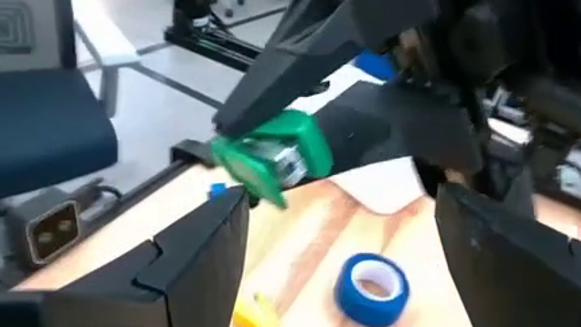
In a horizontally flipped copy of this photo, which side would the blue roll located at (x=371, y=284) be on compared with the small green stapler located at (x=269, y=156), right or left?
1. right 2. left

2.

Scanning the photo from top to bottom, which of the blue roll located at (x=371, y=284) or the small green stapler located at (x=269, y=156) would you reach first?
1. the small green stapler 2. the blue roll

1.

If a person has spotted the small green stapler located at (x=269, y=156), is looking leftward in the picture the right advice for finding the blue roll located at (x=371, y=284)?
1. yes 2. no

2.

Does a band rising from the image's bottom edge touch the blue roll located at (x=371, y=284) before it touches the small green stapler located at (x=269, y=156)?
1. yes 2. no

1.

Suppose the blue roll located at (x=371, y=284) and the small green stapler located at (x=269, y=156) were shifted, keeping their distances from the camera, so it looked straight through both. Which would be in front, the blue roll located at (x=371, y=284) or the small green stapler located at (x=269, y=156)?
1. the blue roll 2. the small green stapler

2.

